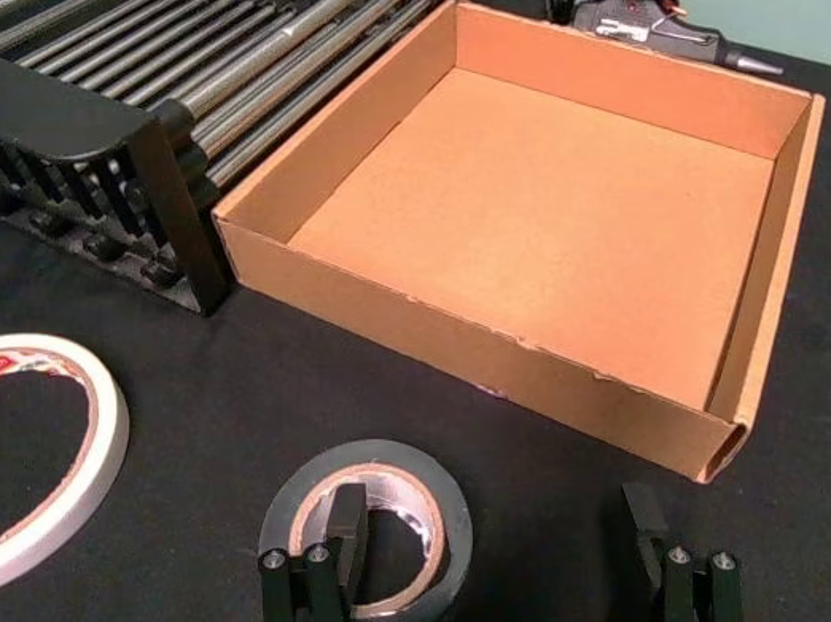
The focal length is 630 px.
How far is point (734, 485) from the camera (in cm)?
21.2
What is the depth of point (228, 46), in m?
0.366
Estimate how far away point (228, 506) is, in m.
0.203
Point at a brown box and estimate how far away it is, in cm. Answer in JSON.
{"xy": [484, 353], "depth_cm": 21.6}
